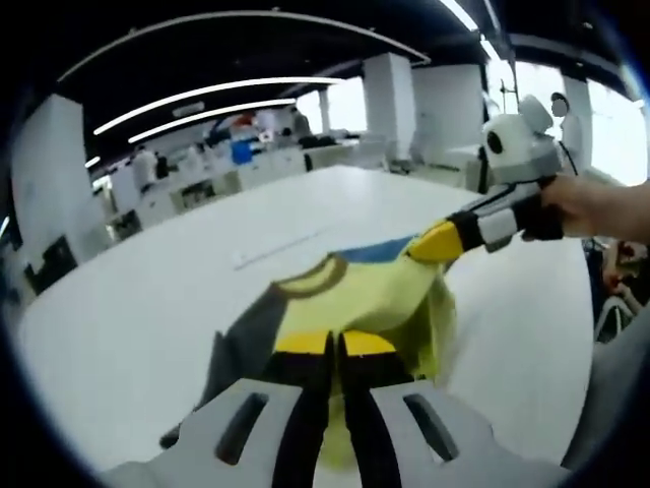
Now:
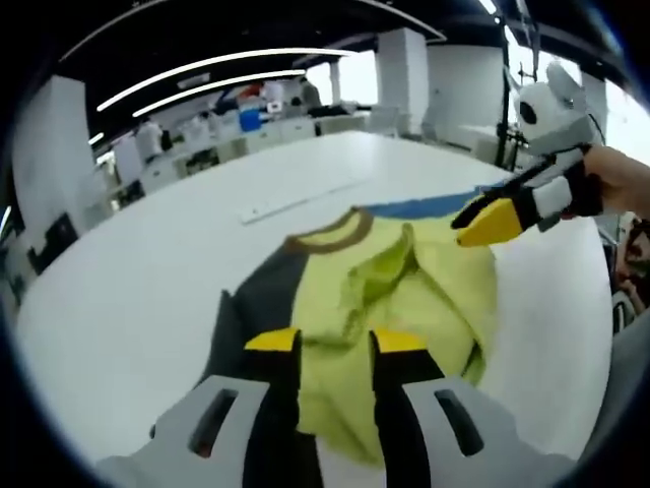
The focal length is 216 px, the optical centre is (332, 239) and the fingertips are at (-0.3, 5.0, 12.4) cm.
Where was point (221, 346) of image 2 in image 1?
[217, 377]
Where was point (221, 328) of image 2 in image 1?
[216, 363]
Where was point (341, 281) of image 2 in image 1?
[315, 323]
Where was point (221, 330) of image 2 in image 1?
[216, 365]
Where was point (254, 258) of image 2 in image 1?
[242, 302]
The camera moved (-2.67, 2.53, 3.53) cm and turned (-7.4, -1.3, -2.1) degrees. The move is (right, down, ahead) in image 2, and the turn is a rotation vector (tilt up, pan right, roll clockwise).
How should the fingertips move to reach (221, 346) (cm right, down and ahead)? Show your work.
Match in image 1: (217, 377)
Lens distortion: too large to triangulate
Depth ≈ 14.0 cm
Right of the camera ≈ -8.8 cm
Down from the camera ≈ 8.5 cm
Offset = (right, down, depth) − fingertips = (-8.8, 8.5, 14.0) − (-0.3, 5.0, 12.4) = (-8.5, 3.5, 1.6) cm
Between the fingers? no
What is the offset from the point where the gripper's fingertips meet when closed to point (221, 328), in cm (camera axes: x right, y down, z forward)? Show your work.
Match in image 1: (216, 363)
Lens distortion: too large to triangulate
Depth ≈ 15.4 cm
Right of the camera ≈ -9.4 cm
Down from the camera ≈ 7.6 cm
Offset = (right, down, depth) − fingertips = (-9.4, 7.6, 15.4) − (-0.3, 5.0, 12.4) = (-9.1, 2.6, 3.0) cm
Between the fingers? no
